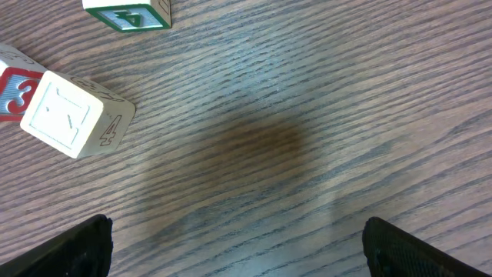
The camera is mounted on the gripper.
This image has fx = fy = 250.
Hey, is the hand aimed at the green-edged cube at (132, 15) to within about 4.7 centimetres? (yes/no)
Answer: No
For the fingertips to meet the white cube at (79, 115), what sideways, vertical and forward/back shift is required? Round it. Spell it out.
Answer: Left seven centimetres, up three centimetres, forward three centimetres
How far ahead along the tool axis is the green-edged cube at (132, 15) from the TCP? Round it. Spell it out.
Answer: Six centimetres
